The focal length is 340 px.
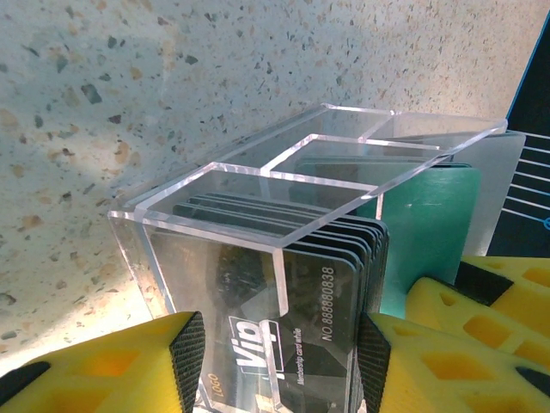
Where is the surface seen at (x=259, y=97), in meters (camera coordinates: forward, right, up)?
(0.114, -0.005, 0.037)

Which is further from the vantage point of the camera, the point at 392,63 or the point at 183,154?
the point at 392,63

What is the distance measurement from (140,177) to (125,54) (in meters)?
0.031

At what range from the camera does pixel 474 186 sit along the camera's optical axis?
100 millimetres

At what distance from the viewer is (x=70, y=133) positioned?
7.6cm

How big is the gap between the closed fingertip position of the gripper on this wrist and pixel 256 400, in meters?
0.031

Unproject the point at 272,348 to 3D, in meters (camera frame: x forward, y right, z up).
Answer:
(0.090, -0.001, -0.038)

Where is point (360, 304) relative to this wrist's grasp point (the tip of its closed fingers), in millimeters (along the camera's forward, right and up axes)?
(-14, 19, 11)

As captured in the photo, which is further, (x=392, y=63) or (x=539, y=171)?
(x=539, y=171)

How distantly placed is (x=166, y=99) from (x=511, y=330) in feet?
0.377

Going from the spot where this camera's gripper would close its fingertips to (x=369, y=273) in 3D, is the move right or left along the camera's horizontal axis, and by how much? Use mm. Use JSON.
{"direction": "right", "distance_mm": 21}

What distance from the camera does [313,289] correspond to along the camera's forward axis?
0.076 metres

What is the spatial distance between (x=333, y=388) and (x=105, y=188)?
0.081 metres

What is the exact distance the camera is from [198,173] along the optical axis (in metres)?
0.103

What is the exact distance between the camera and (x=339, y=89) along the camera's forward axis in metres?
0.145

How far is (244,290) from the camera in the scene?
0.082m

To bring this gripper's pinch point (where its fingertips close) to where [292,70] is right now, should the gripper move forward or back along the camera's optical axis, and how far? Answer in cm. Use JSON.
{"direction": "forward", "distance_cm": 2.8}

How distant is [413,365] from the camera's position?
0.062m

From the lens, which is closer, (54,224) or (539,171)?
(54,224)

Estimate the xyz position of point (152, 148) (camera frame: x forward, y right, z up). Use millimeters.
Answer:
(92, -34, 16)

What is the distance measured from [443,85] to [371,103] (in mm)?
100

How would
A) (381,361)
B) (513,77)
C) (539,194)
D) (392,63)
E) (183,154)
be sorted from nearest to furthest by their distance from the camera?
(381,361)
(183,154)
(392,63)
(513,77)
(539,194)

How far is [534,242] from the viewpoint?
0.467 metres

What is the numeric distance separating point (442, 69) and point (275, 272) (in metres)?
0.213

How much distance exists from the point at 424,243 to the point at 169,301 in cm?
8.2

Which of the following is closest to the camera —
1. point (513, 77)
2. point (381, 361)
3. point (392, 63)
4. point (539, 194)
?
point (381, 361)

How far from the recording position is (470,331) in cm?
9.8
